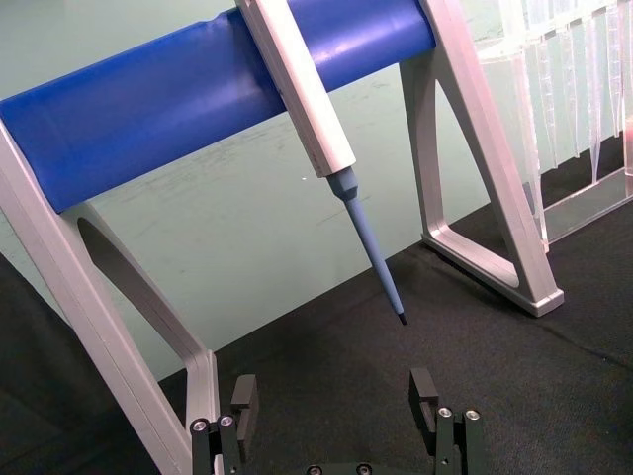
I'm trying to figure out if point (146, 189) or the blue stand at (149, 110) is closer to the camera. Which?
The blue stand at (149, 110) is the nearer one.
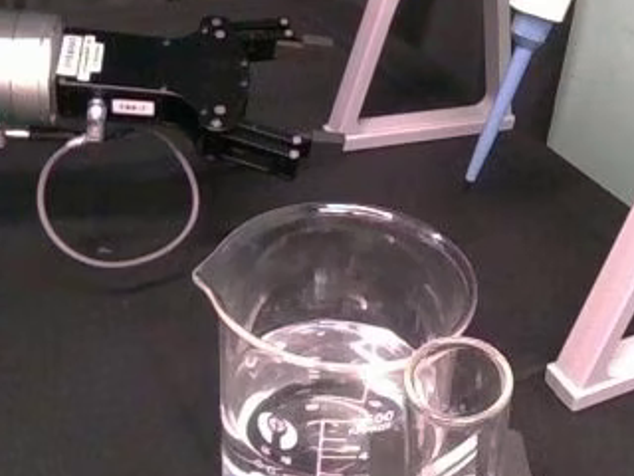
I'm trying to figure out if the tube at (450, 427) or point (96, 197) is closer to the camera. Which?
The tube at (450, 427) is the nearer one.
